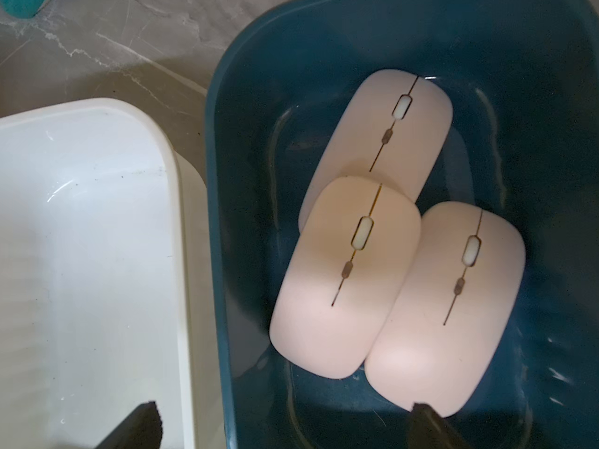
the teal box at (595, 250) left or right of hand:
right
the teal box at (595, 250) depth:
13 centimeters
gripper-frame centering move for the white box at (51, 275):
left by 17 centimeters, down by 4 centimeters
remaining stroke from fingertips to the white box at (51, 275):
14 centimeters
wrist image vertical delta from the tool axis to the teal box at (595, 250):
up by 3 centimeters
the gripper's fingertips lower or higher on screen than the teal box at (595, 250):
lower
